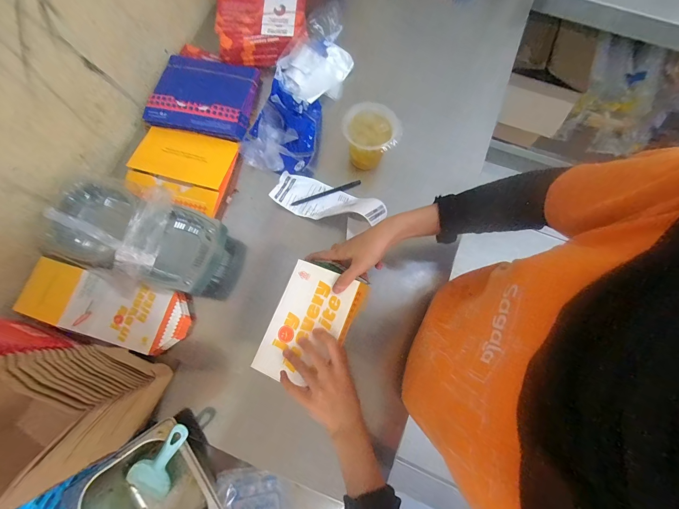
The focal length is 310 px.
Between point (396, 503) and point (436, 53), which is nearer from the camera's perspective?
point (396, 503)

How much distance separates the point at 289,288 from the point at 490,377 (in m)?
0.308

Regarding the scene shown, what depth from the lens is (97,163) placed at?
555 mm

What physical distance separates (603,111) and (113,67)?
5.158ft

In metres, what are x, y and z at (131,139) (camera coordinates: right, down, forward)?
(-0.412, -0.228, 0.609)

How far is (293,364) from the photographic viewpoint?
0.427 m

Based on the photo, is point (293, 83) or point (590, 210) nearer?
point (590, 210)

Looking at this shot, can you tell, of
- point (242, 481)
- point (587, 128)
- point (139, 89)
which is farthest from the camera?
point (587, 128)

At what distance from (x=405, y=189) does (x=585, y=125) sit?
819mm

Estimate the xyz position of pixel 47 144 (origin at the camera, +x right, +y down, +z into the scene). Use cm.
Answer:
(-44.7, -16.9, 47.1)

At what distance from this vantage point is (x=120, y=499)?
47.6cm

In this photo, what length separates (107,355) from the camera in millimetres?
399

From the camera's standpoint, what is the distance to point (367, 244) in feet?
1.408

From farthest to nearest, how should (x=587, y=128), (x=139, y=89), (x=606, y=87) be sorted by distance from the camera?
(x=587, y=128) → (x=606, y=87) → (x=139, y=89)

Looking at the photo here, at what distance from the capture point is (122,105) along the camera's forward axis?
56.6 cm

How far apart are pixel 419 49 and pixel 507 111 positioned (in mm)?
390

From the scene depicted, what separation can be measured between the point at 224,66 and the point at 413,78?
86.0cm

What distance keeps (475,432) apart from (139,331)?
48.9 centimetres

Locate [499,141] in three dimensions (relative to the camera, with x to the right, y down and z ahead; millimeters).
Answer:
(700, -492, 1344)

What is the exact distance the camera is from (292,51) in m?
0.613

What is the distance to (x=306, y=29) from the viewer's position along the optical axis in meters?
0.615

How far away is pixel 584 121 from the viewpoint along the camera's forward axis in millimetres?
1261

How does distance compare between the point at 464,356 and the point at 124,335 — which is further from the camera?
the point at 124,335
